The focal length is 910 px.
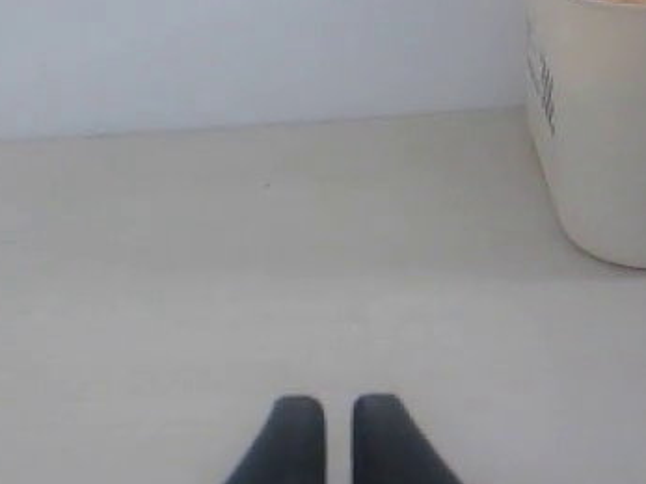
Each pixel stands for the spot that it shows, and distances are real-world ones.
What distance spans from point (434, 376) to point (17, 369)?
0.684 feet

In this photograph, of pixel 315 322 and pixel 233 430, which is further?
pixel 315 322

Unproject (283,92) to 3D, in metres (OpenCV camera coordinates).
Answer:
(-0.029, -0.111, 0.681)

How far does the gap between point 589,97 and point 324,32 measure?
0.257 metres

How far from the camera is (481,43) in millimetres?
657

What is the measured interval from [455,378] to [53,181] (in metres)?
0.351

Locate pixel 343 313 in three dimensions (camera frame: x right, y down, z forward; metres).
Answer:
(0.011, 0.038, 0.478)

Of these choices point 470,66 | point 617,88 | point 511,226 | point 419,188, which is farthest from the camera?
point 470,66

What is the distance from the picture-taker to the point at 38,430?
0.423 metres

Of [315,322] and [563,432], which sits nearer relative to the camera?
[563,432]

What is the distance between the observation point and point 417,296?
19.09 inches

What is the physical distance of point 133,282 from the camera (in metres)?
0.524

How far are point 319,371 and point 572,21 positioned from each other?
0.676 ft

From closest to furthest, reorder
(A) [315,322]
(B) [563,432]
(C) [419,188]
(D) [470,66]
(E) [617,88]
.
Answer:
(B) [563,432]
(E) [617,88]
(A) [315,322]
(C) [419,188]
(D) [470,66]

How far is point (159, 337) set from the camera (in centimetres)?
47.6

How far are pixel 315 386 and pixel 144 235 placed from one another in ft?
0.622

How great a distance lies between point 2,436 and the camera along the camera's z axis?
42.1cm

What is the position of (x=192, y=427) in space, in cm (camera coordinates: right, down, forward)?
(-5.9, 8.4, 41.4)

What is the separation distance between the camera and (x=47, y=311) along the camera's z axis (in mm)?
506

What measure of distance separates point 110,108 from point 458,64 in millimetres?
261

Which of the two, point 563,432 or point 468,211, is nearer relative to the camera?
point 563,432

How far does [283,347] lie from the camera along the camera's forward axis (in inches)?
18.04

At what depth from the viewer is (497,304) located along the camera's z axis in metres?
0.472
